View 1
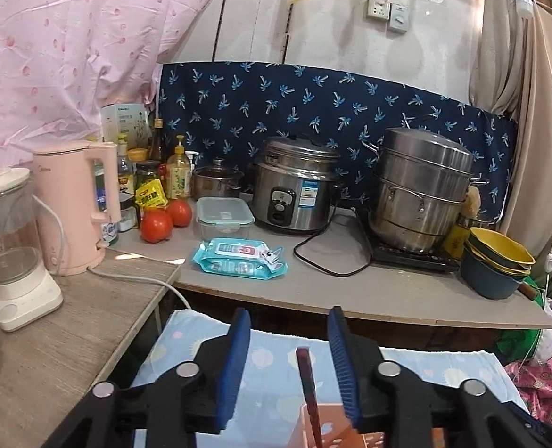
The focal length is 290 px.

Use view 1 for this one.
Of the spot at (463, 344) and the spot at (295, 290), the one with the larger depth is the spot at (463, 344).
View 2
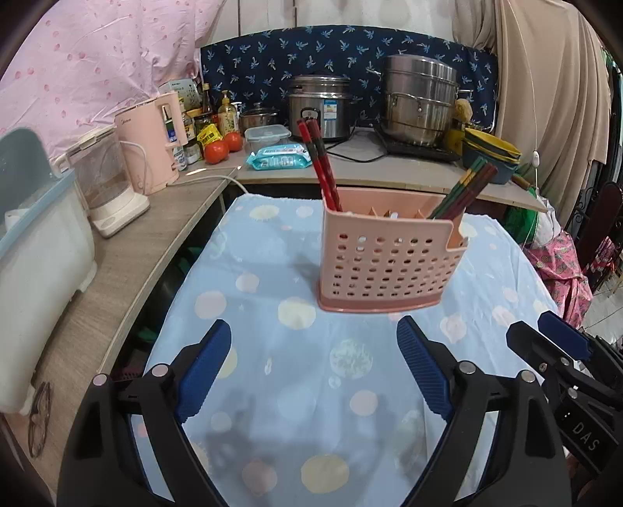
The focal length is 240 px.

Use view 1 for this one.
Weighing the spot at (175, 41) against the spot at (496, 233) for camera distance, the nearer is the spot at (496, 233).
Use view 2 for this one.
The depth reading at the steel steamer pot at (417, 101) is 59.4 centimetres.
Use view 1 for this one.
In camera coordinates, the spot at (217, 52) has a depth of 102.6 centimetres.
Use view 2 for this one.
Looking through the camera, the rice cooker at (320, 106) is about 71.9 centimetres away.
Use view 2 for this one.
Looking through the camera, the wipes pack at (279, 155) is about 61.9 centimetres away.
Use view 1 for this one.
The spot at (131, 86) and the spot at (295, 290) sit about 87.7 centimetres from each other.
